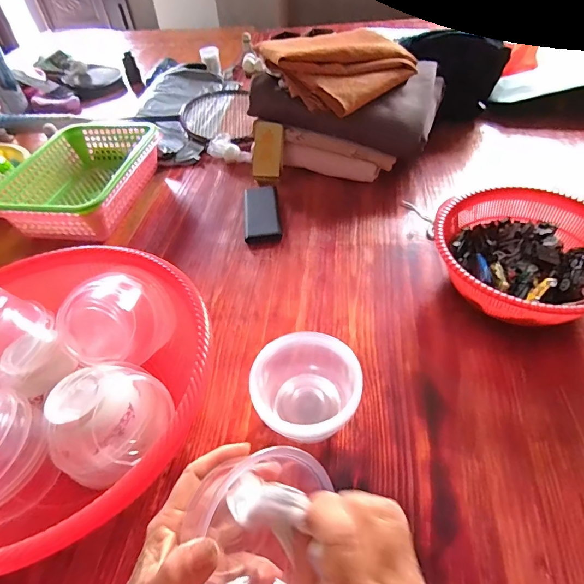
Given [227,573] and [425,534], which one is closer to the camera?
[227,573]

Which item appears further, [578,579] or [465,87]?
[465,87]

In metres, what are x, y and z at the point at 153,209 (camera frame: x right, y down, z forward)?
(-0.270, -0.162, 0.792)

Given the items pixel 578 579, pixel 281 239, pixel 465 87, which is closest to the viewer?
pixel 578 579

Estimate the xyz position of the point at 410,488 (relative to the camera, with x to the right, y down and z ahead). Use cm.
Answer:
(12.1, 20.2, 41.5)

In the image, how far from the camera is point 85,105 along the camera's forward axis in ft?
3.922

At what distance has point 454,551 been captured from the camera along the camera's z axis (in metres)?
0.380

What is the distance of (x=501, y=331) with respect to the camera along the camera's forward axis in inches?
21.10

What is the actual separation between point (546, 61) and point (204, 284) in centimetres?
102.0

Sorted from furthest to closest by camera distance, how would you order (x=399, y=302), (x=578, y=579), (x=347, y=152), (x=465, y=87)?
(x=465, y=87) → (x=347, y=152) → (x=399, y=302) → (x=578, y=579)

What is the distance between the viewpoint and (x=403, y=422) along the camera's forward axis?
0.463m

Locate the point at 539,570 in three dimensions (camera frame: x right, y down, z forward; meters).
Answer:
(0.223, 0.251, 0.365)

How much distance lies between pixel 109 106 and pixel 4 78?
256 millimetres

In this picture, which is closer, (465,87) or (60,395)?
(60,395)

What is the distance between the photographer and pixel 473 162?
32.30 inches

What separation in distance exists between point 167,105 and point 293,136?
19.02 inches

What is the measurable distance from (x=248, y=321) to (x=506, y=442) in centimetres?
34.8

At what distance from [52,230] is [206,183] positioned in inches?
11.76

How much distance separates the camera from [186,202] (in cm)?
79.2

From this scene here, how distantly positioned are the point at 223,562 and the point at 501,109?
3.281ft

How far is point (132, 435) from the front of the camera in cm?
40.9

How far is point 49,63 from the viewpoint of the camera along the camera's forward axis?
1314 millimetres

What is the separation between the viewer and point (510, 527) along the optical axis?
1.274 feet
